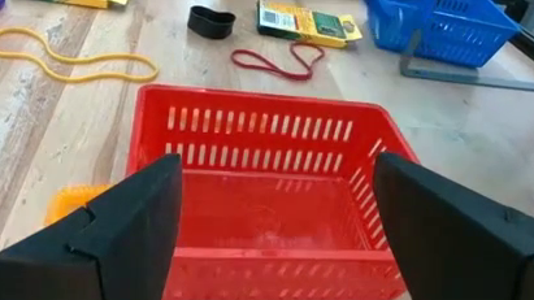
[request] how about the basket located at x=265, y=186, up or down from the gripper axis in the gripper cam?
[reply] down
